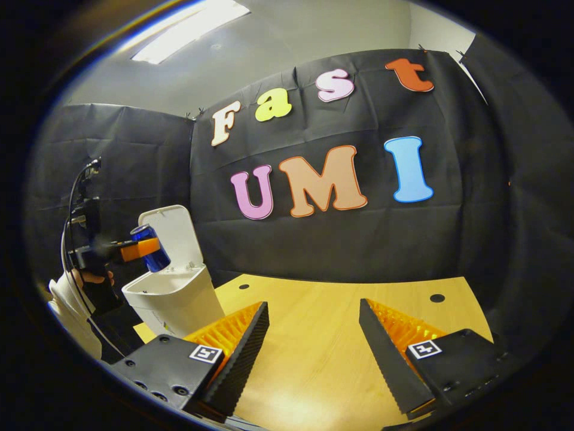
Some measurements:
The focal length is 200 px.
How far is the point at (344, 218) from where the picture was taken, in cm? Looks like 80.1 centimeters.
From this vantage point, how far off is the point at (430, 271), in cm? Estimated at 62.5 centimeters.
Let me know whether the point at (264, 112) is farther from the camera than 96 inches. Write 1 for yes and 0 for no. 0
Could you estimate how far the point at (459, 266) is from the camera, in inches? The point at (459, 266) sits about 21.7 inches away.
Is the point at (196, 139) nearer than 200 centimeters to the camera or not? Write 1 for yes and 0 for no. 1
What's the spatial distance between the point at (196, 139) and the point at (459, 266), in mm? Best guess: 1899 millimeters.
